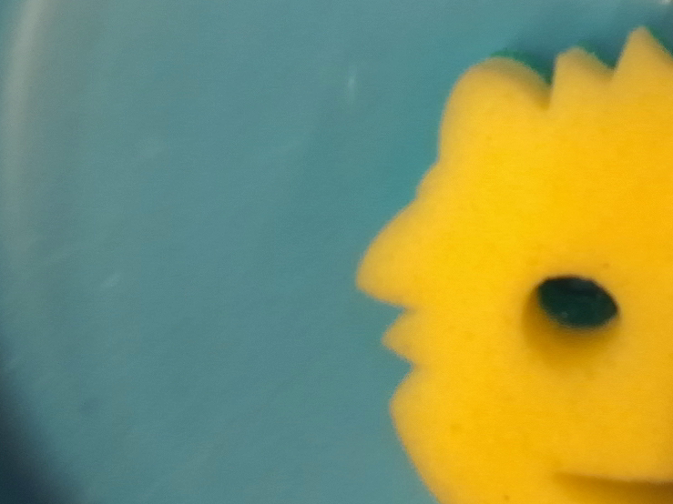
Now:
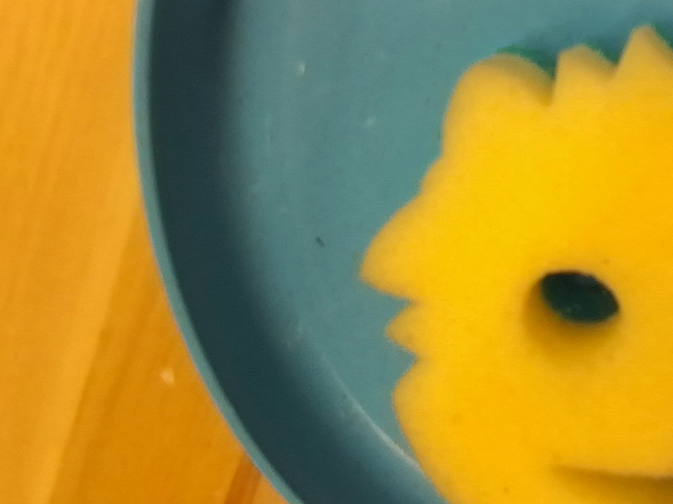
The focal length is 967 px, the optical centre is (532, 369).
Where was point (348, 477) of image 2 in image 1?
out of view
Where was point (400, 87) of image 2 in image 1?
[132, 248]
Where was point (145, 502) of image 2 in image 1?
out of view
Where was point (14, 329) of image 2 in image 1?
out of view
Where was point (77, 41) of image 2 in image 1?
out of view
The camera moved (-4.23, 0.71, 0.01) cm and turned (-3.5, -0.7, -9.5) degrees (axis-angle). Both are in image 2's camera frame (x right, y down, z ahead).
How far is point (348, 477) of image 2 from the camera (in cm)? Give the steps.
Same point in image 1: out of view, so can't triangulate
Depth by eye ≈ 20.8 cm
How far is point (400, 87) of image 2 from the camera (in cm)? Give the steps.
Same point in image 1: (132, 248)
Lens distortion: small
Without the rotation = (132, 248) rotated by (3.5, 0.7, 9.5) degrees = (172, 124)
Shift in x = 172 − 400 = -228 px
Pixels from centre = 172 − 532 = -360 px
Depth = (focal length × move right − pixels from centre × move ahead) ÷ shift = (967 × (-4.23) − (-360) × 0.01) ÷ (-228) = (-4090.41 − (-3.6)) ÷ (-228) = -4086.81 ÷ (-228) = 17.9 cm
